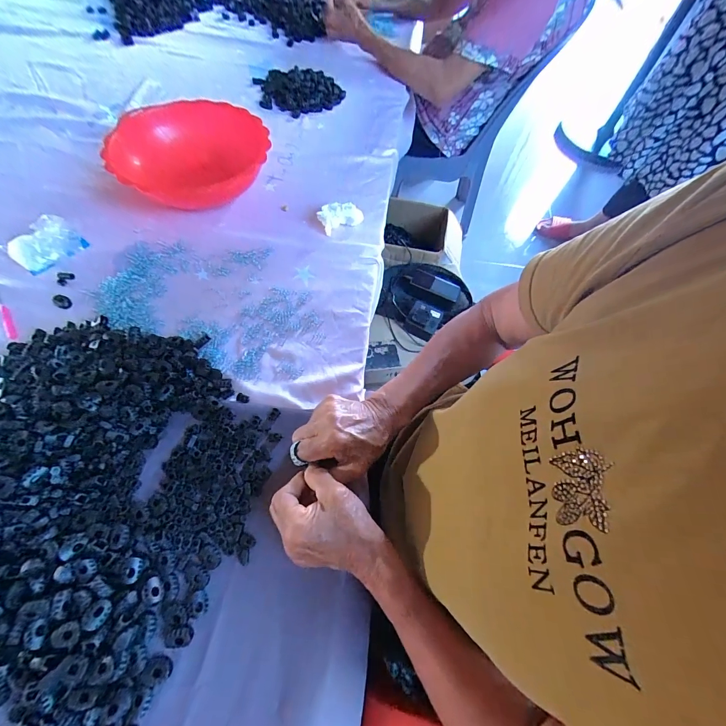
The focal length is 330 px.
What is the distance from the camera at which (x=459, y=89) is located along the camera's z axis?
2.563ft

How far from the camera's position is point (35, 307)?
0.455 m

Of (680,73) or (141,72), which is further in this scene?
(141,72)

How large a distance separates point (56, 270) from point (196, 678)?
546mm

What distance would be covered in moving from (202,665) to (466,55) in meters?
1.034

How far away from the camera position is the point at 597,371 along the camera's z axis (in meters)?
0.194

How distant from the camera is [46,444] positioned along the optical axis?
332 millimetres

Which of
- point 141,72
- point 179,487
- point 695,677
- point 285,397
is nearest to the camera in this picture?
point 695,677

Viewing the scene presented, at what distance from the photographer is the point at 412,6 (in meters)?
0.904

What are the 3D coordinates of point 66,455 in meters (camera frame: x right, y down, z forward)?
(-0.303, 0.094, 0.338)

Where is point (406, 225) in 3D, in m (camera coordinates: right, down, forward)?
(0.148, -0.464, 1.116)

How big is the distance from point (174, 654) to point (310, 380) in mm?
284

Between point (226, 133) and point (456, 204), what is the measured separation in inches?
42.46

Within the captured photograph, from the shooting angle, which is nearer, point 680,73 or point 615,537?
point 615,537

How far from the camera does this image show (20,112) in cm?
67.8

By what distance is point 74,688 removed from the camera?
10.42 inches

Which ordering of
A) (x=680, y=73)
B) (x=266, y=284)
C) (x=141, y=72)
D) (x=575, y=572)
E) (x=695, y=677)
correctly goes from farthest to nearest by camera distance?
(x=141, y=72)
(x=680, y=73)
(x=266, y=284)
(x=575, y=572)
(x=695, y=677)

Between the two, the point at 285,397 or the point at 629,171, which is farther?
the point at 629,171

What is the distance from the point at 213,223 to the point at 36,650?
538 mm

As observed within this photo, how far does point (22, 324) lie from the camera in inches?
17.29

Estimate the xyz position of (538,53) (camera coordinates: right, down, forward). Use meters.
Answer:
(0.363, -0.641, 0.685)

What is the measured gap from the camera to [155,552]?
317mm

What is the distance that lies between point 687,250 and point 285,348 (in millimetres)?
389
